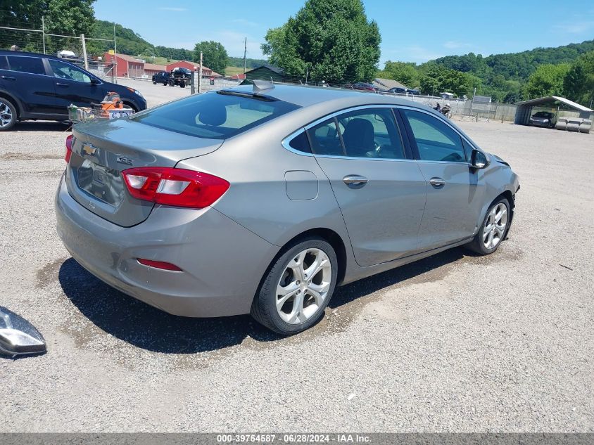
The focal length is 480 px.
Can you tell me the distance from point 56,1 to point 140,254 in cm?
5466

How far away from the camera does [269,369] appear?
3.01m

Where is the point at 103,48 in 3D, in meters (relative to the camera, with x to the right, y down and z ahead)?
(-26.48, -23.84, 66.02)

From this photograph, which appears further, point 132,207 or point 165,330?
point 165,330

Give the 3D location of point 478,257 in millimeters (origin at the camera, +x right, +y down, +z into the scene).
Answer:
(2067, 399, 5487)

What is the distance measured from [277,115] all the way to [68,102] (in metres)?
9.97

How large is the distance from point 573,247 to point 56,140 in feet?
32.3

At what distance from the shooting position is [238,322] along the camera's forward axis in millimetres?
3561

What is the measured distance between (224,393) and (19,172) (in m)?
6.14

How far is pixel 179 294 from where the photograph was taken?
278cm

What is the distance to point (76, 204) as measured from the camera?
10.6 feet

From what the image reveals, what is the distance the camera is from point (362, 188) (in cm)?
353

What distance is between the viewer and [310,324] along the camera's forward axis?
349cm

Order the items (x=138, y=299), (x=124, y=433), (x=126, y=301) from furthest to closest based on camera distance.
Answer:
(x=126, y=301), (x=138, y=299), (x=124, y=433)

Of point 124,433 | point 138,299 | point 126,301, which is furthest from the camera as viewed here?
point 126,301

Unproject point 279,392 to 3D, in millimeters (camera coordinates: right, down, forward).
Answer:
(-104, 988, 2803)

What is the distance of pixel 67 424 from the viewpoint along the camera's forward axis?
240 centimetres

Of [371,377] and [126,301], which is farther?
[126,301]

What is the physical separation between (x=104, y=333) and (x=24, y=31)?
25.2 metres

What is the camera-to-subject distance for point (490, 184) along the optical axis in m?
5.09

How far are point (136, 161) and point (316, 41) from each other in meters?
65.3

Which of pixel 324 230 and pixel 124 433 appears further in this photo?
pixel 324 230

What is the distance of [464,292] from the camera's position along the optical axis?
4.49 m
